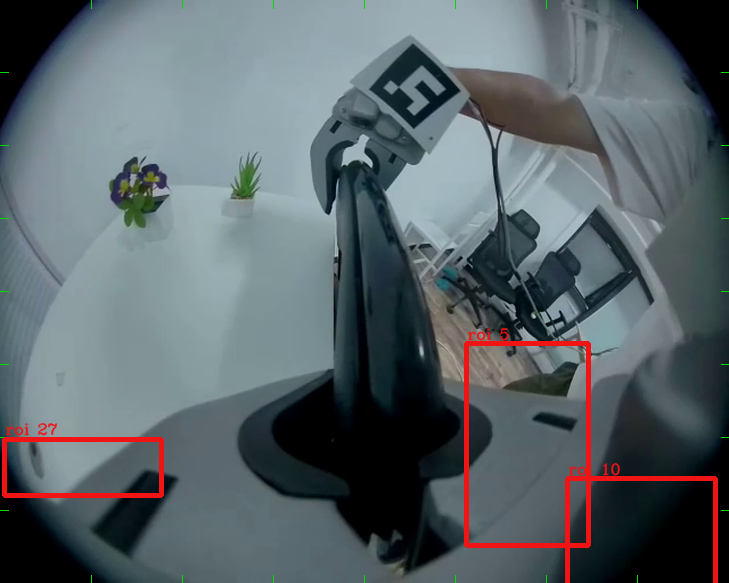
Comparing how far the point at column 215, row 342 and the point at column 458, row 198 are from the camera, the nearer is the point at column 215, row 342.
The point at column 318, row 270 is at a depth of 29.1 cm.
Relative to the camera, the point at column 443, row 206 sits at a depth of 158.0 cm.
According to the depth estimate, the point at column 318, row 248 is 32.4 cm from the camera.
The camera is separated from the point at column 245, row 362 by 16.8 cm.
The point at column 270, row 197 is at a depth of 38.3 cm.
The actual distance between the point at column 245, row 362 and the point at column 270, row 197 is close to 40.0 cm.
